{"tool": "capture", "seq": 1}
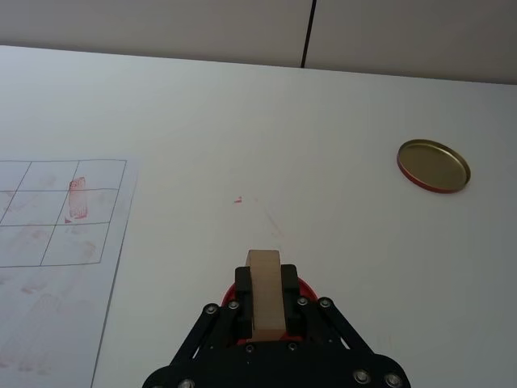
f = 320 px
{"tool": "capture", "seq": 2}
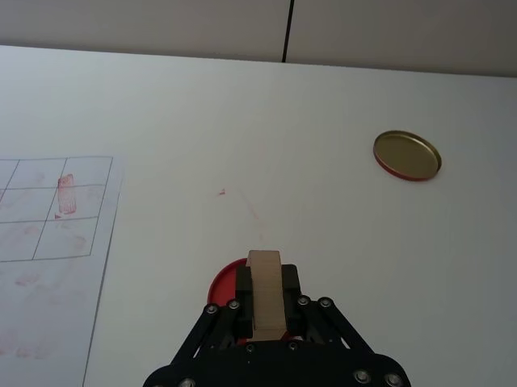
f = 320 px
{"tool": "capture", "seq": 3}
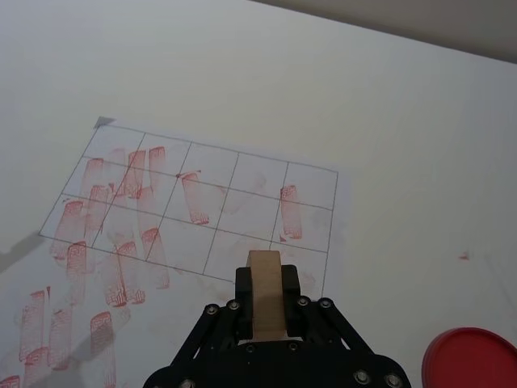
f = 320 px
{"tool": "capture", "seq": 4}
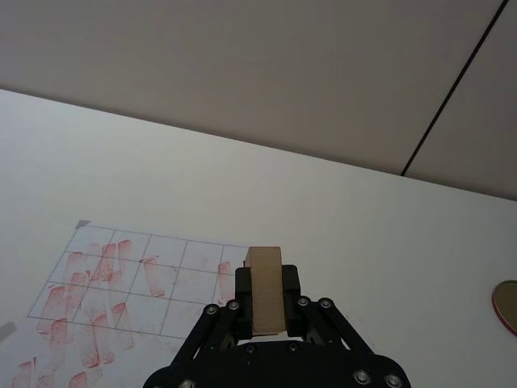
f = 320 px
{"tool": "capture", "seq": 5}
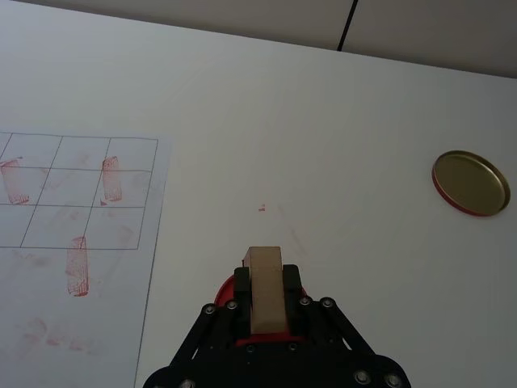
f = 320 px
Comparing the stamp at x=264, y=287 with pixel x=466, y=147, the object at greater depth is pixel x=466, y=147.
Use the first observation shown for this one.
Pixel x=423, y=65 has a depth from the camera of 40.4 centimetres.
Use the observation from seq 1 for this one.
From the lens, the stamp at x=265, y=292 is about 16.3 centimetres away.
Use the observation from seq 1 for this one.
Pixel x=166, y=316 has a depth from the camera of 20.9 centimetres.
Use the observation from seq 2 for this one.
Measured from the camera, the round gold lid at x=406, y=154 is 32.9 centimetres away.
